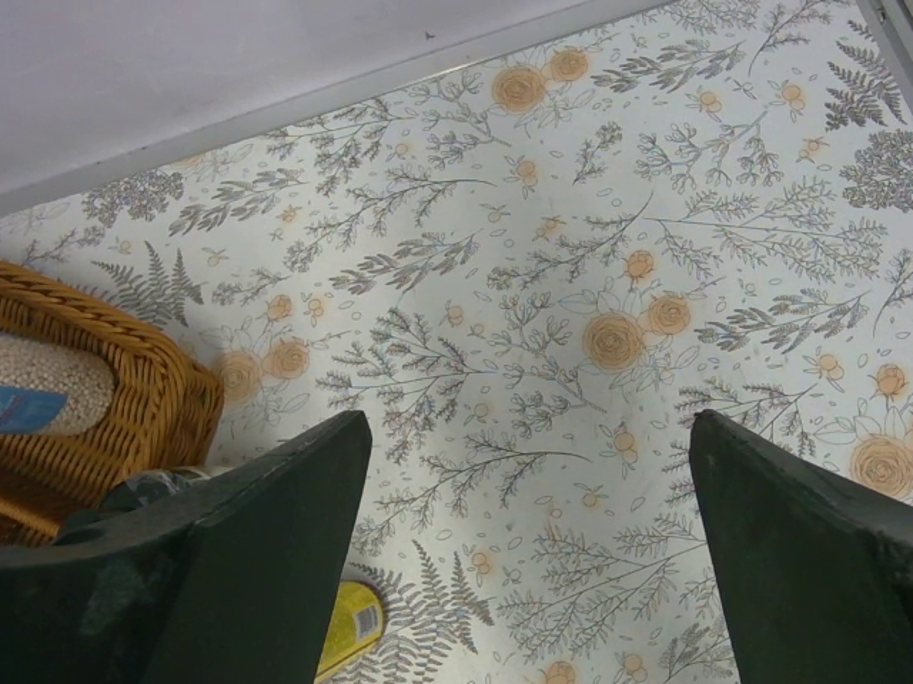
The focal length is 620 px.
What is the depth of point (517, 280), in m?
0.422
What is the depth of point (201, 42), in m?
0.414
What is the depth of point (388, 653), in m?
0.378
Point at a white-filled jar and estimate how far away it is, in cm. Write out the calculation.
Location: (4, 384)
Endpoints: (13, 432), (17, 336)
Apparent size = sqrt((17 - 13)^2 + (432 - 336)^2) = 96 px
True size ≈ 5.6 cm
Depth = focal length * true size / apparent size = 620 * 5.6 / 96 = 36.2 cm
